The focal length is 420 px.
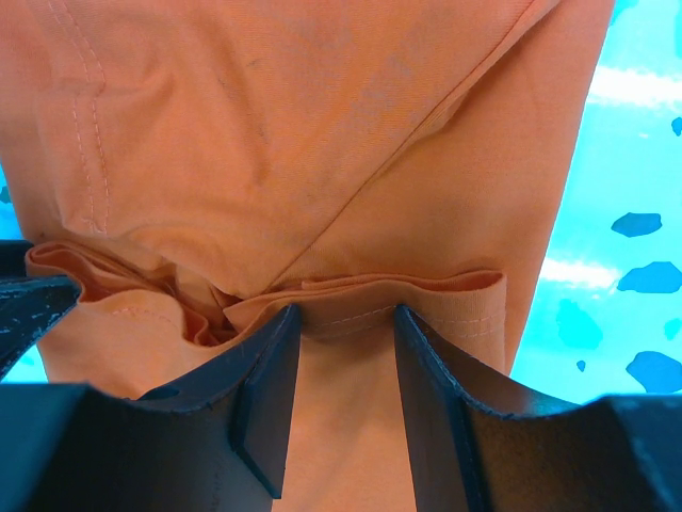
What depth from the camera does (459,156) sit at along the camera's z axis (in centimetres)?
12.2

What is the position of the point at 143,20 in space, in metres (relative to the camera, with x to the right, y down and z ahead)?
(-0.064, -0.075, 0.128)

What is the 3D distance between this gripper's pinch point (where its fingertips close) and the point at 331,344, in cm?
1.6

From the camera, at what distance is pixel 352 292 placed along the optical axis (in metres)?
0.142

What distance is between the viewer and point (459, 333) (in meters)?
0.138

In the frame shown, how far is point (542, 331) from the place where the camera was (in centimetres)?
15.4

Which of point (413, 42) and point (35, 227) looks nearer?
point (413, 42)

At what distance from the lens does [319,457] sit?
0.579ft

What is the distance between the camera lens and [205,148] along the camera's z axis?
5.59 inches

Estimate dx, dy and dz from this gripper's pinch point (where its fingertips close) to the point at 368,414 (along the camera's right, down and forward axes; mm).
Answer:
(9, 43, 18)

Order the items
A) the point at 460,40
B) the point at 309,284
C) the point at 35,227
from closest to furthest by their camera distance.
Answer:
the point at 460,40 → the point at 309,284 → the point at 35,227

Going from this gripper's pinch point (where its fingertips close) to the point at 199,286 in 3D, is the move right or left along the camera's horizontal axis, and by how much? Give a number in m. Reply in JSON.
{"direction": "left", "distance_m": 0.055}

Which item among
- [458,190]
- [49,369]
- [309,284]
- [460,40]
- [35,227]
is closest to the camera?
[460,40]

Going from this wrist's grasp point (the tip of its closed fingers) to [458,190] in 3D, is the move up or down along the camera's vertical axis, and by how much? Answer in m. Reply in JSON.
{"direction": "up", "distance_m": 0.039}

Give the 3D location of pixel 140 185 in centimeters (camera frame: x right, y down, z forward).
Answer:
(-7.4, -2.7, 14.7)

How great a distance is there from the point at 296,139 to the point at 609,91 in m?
0.094

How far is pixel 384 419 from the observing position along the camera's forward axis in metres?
0.167

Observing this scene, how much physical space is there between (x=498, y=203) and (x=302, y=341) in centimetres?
8.5

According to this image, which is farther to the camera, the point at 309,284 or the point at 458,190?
the point at 309,284

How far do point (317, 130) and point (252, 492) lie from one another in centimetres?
9.9

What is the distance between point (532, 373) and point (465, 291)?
5.7cm

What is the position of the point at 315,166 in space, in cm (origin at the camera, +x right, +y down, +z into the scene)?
(-1.1, -3.0, 13.3)

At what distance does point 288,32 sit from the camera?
0.126 metres

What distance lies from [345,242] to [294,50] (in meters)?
0.061

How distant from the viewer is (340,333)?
6.05 inches

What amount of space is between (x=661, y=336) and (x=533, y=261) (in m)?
0.057
